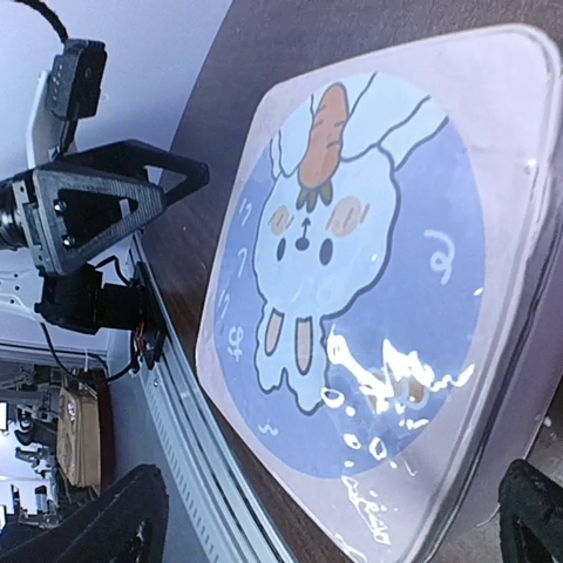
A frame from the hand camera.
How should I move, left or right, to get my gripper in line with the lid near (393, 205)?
Right

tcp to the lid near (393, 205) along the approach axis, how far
6.0 cm

